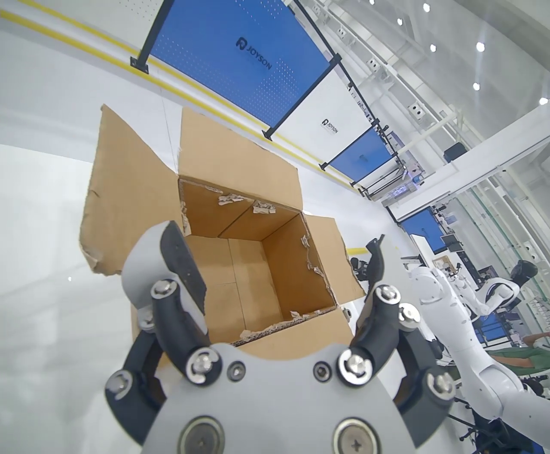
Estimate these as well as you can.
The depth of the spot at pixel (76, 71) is 45 in.
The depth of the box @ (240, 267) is 19 in.
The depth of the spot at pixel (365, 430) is 2 in.
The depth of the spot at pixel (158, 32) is 56 in.
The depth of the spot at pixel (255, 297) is 19 in.
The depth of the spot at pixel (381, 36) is 203 in.
